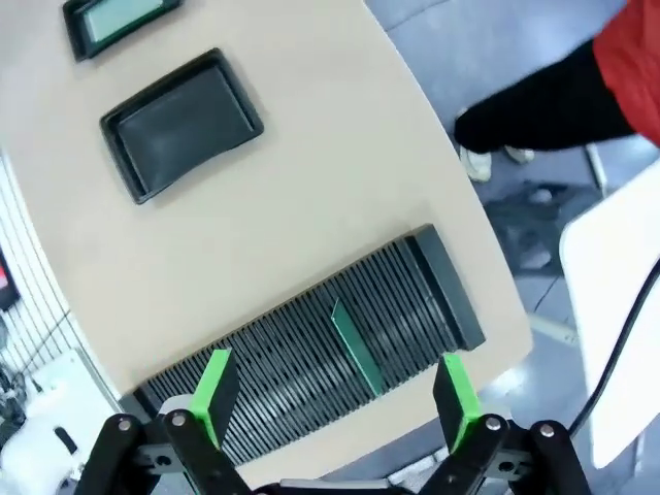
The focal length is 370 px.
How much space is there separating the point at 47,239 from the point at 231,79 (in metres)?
0.355

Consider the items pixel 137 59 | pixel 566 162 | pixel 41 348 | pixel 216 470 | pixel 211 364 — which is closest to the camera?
pixel 216 470

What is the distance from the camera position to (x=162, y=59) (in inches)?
17.01

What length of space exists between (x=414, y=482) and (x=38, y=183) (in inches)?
69.61

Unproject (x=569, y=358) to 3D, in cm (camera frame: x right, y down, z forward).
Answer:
(122.7, 51.3, 155.5)

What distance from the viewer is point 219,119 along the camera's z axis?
45.0 cm

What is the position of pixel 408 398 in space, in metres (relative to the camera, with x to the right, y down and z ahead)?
(0.117, 0.207, 0.508)

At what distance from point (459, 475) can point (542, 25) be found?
205.2 centimetres

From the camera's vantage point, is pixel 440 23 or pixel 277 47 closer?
pixel 277 47

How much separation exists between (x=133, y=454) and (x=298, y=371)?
39.8cm

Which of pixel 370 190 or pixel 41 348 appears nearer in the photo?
pixel 370 190

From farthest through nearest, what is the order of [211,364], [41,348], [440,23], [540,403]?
[540,403], [440,23], [41,348], [211,364]

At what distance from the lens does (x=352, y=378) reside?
47.6 centimetres

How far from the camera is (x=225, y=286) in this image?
0.471 m

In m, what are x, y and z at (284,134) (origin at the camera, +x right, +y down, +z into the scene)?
(-0.058, -0.160, 0.461)

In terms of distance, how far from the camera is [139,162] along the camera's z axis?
443 millimetres

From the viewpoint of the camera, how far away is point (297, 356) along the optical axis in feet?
1.537

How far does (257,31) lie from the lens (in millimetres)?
442

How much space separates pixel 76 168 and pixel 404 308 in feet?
1.648

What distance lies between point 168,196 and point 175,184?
19 millimetres

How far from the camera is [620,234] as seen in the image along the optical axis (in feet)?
1.765

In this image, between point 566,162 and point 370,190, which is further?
point 566,162

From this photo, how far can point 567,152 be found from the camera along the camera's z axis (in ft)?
4.728
